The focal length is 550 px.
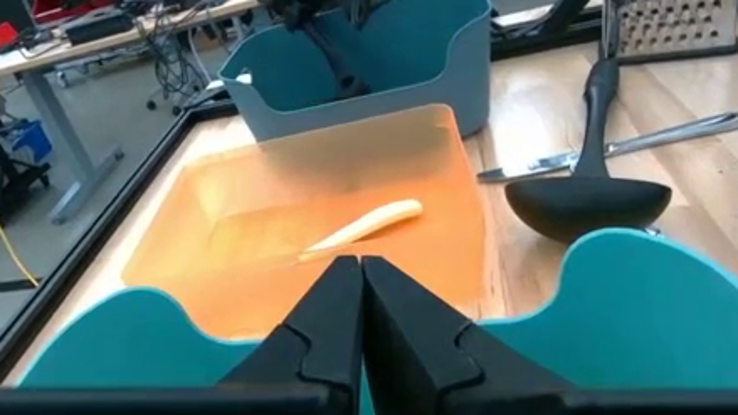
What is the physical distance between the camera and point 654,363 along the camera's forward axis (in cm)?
22.4

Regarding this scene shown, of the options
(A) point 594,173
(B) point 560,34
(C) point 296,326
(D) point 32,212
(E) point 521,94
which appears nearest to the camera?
(C) point 296,326

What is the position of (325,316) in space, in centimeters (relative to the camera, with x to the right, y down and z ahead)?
(-0.6, 1.6, 7.8)

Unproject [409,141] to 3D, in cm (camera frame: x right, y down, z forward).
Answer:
(3.5, -6.0, 50.1)

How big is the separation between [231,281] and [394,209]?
0.526 feet

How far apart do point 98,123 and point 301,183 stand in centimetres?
400.1

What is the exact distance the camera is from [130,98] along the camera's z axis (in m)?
4.293

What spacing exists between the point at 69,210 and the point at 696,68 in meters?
2.995

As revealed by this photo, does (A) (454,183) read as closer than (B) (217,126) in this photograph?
Yes

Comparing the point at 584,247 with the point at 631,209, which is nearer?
the point at 584,247

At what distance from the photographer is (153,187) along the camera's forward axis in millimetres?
651

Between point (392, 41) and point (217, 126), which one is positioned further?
point (217, 126)

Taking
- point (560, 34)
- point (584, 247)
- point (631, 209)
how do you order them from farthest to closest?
1. point (560, 34)
2. point (631, 209)
3. point (584, 247)

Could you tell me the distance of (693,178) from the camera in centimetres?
44.2

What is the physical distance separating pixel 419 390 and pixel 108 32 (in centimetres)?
259.6

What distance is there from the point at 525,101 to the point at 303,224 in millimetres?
291

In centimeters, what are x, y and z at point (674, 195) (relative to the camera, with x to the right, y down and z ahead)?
(22.7, -0.9, 43.1)

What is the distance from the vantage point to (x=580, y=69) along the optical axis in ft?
2.156

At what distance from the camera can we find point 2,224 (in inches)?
112.59

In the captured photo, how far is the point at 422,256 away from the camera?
14.45 inches

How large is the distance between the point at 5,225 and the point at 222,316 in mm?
3102

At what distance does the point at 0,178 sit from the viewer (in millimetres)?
2972

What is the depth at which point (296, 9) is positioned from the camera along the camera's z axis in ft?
1.810
